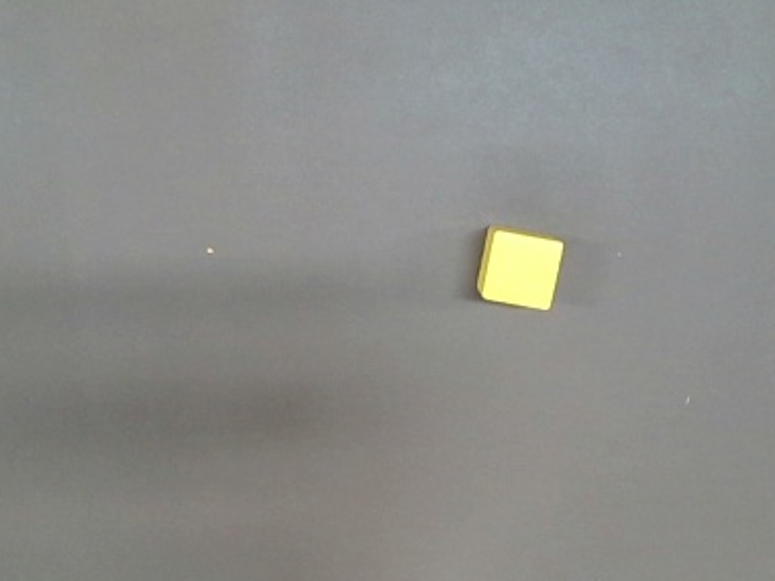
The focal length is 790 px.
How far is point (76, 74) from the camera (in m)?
0.584
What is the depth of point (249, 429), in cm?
63.2
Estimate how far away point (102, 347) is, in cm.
62.3
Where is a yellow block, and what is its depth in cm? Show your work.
Location: (521, 268)
Edge pixels: (512, 306), (526, 230)
Size in pixels = √((526 − 512)² + (306 − 230)²) = 77 px
Physical size ≈ 5.5 cm
Distance = focal length × physical size ÷ size in pixels = 790 × 5.5 ÷ 77 = 56.4 cm
